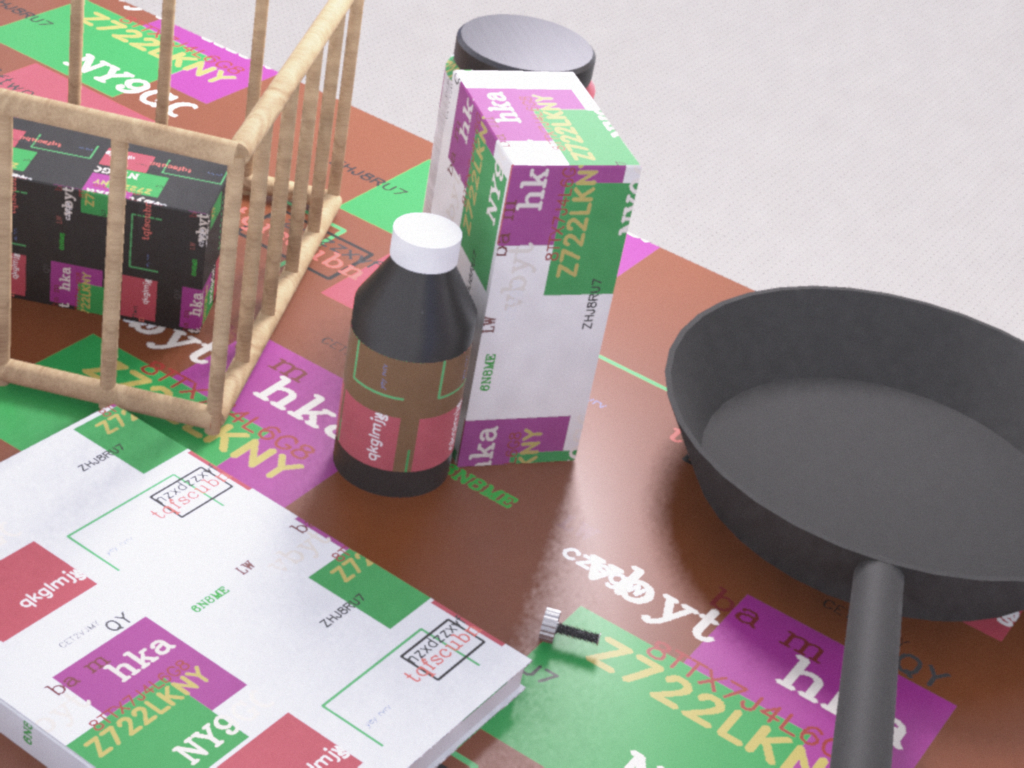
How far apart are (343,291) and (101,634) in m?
0.314

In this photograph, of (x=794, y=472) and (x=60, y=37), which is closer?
(x=794, y=472)

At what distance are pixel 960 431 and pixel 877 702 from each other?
1.025ft

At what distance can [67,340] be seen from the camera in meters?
0.895

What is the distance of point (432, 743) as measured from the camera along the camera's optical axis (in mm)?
688

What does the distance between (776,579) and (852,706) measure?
6.45 inches

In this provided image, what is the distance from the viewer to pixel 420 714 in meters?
0.699

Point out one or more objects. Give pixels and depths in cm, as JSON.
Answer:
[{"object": "bottle", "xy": [406, 363], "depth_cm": 79.3}]

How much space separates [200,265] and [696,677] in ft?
1.053

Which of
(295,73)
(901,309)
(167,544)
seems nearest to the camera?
(167,544)

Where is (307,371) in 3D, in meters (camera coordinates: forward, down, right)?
(0.907, -0.006, -0.102)

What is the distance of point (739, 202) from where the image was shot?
2.649m

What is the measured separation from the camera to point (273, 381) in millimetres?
895

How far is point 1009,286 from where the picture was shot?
257.1cm

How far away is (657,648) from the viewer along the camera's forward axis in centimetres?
77.8

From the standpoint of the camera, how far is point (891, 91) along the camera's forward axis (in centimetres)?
308.6

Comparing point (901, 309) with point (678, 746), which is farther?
point (901, 309)

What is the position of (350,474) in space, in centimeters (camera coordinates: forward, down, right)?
(83.6, 4.2, -7.4)
